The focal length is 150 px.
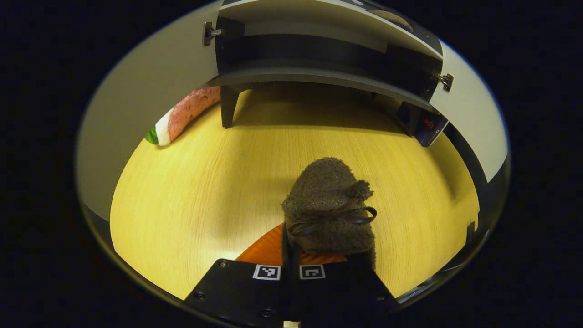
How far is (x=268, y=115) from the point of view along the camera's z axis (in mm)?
303

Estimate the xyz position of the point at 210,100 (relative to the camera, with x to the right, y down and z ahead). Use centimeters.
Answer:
(-21.6, -19.8, 30.6)

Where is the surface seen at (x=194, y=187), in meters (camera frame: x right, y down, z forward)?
(-0.160, 0.038, 0.197)

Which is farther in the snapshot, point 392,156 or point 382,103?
point 382,103

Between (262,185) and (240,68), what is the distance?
0.868 ft

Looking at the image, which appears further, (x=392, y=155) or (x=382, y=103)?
(x=382, y=103)

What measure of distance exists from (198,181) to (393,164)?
1.175 feet

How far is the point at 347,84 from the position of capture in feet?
0.648

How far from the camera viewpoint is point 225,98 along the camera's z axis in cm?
23.3

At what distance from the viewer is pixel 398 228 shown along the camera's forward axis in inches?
6.47

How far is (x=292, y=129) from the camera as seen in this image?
0.277 meters

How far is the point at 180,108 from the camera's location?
0.755ft

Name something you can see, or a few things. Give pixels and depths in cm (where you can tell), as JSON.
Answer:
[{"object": "wooden floor", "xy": [191, 191], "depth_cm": 19.2}, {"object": "furry brown shoe", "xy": [328, 205]}, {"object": "shoe cabinet", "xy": [319, 77], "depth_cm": 19.3}]

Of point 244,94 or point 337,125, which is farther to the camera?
point 244,94

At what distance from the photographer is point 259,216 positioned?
178 millimetres

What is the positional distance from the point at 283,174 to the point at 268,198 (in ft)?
0.156

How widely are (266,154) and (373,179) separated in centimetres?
18.7

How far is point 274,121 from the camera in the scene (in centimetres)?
29.0
